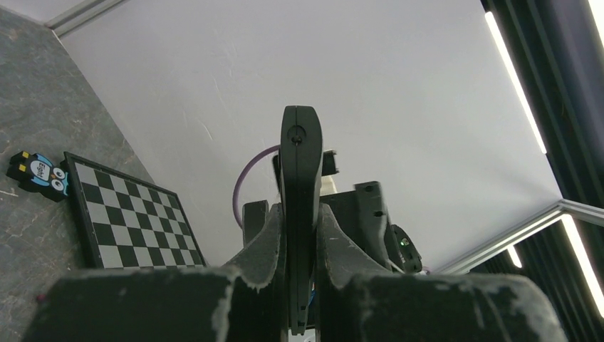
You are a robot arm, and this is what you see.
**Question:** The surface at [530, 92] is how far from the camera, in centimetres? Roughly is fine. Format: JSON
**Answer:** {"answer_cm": 207}

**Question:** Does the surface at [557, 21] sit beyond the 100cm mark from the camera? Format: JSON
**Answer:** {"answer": true}

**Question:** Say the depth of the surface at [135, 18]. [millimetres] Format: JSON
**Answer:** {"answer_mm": 712}

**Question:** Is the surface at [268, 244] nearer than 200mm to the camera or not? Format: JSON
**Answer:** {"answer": true}

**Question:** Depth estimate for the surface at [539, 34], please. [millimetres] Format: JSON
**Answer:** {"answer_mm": 1902}

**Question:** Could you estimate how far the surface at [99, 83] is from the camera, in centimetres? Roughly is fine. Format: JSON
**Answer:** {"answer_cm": 71}

